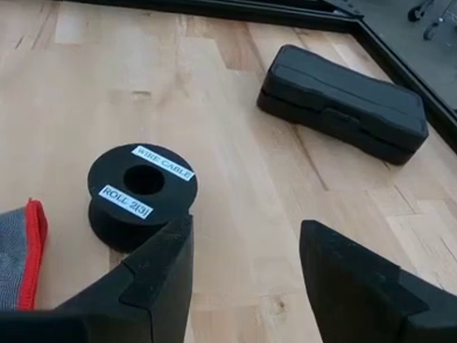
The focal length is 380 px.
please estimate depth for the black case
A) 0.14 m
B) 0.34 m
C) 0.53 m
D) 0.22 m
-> B) 0.34 m
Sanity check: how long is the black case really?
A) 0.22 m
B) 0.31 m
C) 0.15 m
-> C) 0.15 m
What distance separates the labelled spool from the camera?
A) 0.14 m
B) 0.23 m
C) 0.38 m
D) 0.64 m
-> B) 0.23 m
